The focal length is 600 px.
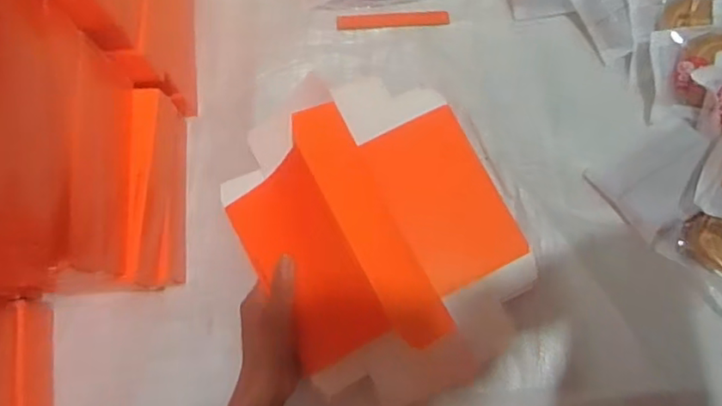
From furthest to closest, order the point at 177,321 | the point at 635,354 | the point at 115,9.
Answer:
the point at 177,321
the point at 635,354
the point at 115,9

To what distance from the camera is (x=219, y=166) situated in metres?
0.610

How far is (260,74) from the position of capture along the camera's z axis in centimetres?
62.6

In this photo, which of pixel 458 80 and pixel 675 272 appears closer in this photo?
pixel 675 272

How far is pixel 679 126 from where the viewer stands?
1.883ft

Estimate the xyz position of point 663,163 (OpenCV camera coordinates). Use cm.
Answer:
(28.9, -3.8, 56.2)

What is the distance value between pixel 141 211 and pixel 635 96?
482 mm

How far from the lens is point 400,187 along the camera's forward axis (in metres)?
0.528

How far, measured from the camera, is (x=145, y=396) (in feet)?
1.833

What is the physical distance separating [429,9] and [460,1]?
35 millimetres

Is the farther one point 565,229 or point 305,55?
point 305,55

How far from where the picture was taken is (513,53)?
617mm

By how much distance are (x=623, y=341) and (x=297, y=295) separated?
0.293 meters

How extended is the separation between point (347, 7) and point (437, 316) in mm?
350

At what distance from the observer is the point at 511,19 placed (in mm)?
631

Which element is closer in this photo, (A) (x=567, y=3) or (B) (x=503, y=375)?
(B) (x=503, y=375)

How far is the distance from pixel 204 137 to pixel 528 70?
13.43 inches

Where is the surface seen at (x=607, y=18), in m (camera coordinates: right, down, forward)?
(0.249, -0.186, 0.595)

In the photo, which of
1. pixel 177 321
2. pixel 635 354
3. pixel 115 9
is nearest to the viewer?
pixel 115 9

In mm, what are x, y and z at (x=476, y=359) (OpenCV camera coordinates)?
(103, 139, 534)

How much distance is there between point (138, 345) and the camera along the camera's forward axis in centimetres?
57.3

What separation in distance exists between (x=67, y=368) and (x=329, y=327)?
25.4 centimetres

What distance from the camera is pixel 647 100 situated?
0.587 metres
